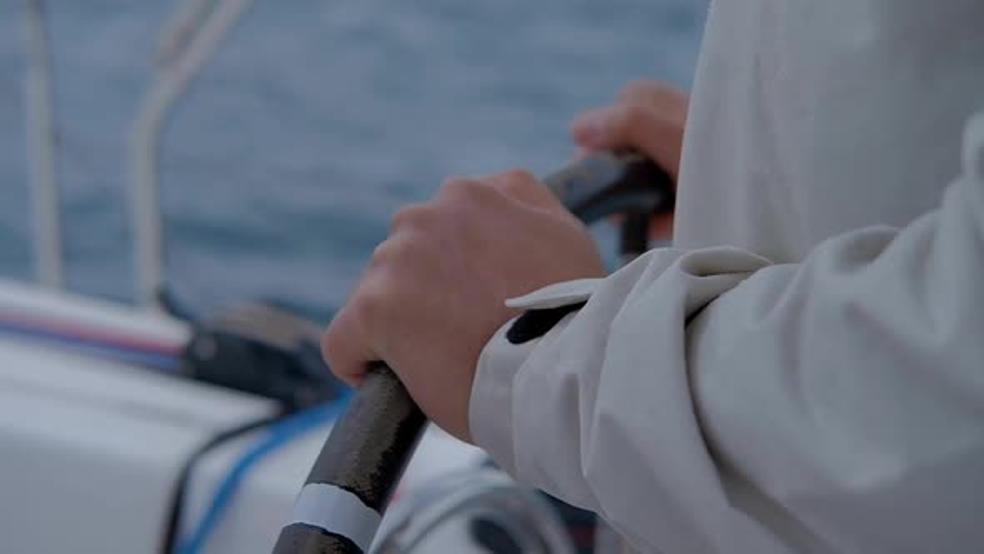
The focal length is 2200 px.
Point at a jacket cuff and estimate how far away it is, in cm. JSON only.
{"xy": [509, 366], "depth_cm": 103.7}
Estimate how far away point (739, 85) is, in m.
1.06
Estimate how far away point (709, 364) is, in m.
0.94
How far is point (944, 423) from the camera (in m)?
0.86
